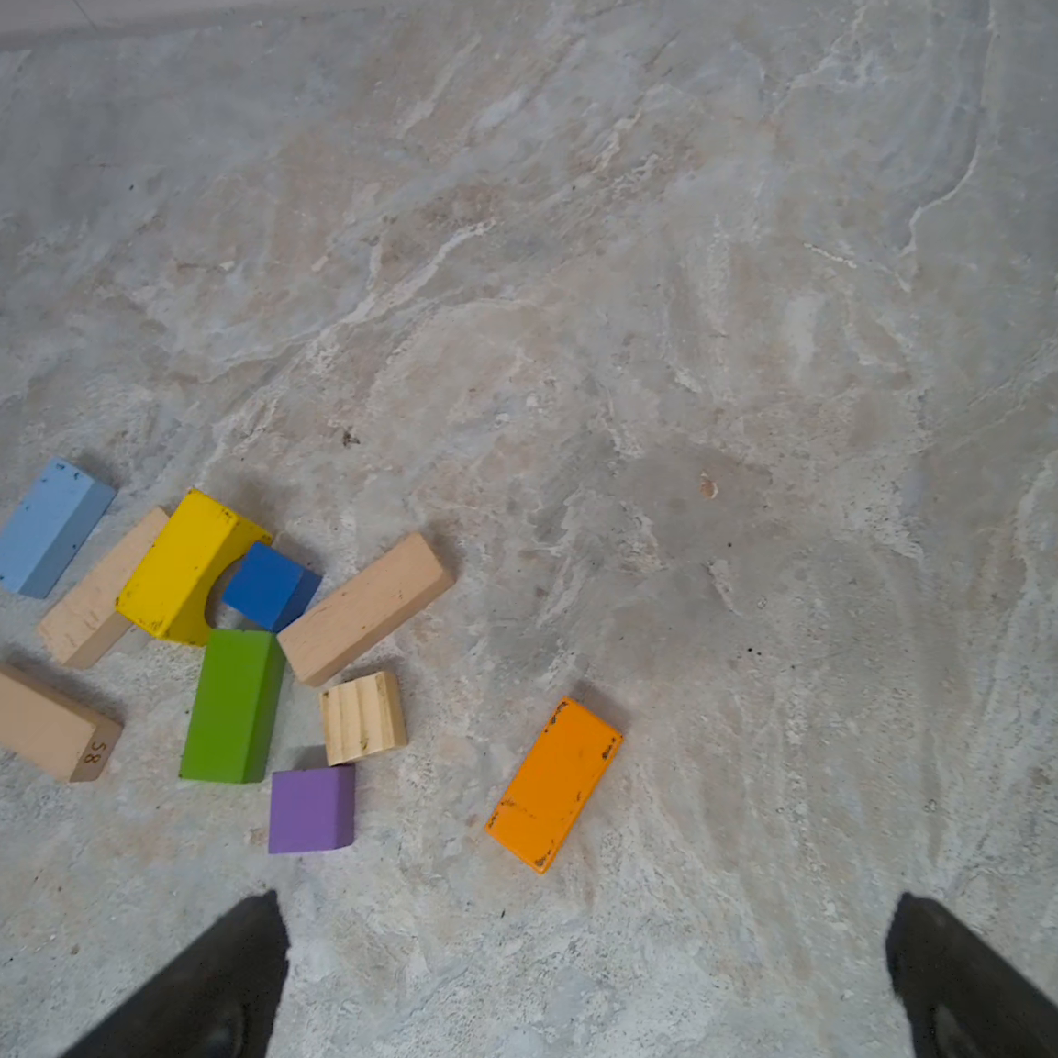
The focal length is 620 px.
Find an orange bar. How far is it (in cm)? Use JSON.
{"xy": [544, 800], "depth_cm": 24.0}
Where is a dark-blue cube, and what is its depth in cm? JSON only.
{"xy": [269, 590], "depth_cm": 27.4}
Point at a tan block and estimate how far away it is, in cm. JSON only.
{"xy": [12, 708], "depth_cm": 27.6}
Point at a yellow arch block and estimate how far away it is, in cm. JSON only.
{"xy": [207, 536], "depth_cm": 26.9}
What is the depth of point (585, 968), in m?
0.238
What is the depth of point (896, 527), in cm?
26.5
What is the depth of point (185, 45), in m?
0.387
